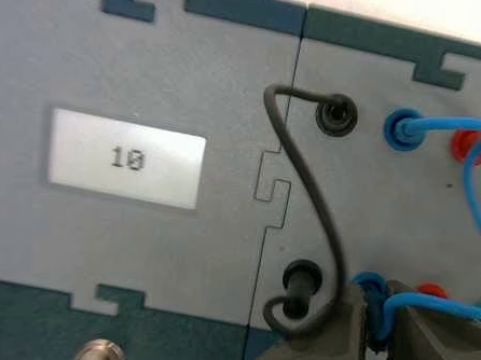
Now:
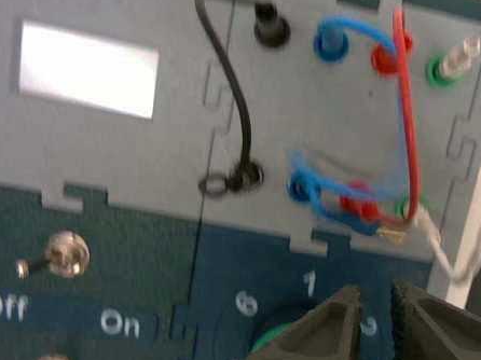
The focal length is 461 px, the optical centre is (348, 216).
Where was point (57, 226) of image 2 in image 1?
[89, 331]
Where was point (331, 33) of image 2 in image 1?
[410, 126]
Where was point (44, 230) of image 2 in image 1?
[74, 335]
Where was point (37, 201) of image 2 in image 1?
[66, 302]
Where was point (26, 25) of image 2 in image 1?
[58, 113]
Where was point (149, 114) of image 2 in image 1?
[192, 207]
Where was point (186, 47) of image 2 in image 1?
[236, 134]
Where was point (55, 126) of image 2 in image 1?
[88, 222]
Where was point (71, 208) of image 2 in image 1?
[104, 310]
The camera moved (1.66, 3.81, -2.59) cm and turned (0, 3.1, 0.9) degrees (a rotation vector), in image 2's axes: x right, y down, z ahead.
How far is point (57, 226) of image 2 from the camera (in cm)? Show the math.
Match in image 1: (89, 331)
Lens distortion: small
With the camera's turn undone = (89, 331) rotated by (0, -3.1, -0.9) degrees = (57, 339)
Disparity in y = 339 - 226 = 113 px
Pixels from centre = 339 - 216 = 123 px
Depth = (focal length × move down - pixels from centre × move ahead) / disparity = (461 × 3.81 - 123 × (-2.59)) / 113 = (1756.41 - (-318.57)) / 113 = 2074.98 / 113 = 18.4 cm
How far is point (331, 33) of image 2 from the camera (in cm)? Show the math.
Match in image 1: (410, 126)
Lens distortion: small
With the camera's turn undone = (410, 126) rotated by (0, -3.1, -0.9) degrees = (383, 126)
Disparity in y = 126 - 33 = 93 px
Pixels from centre = 126 - 216 = -90 px
Depth = (focal length × move down - pixels from centre × move ahead) / disparity = (461 × 3.81 - (-90) × (-2.59)) / 93 = (1756.41 - 233.1) / 93 = 1523.31 / 93 = 16.4 cm
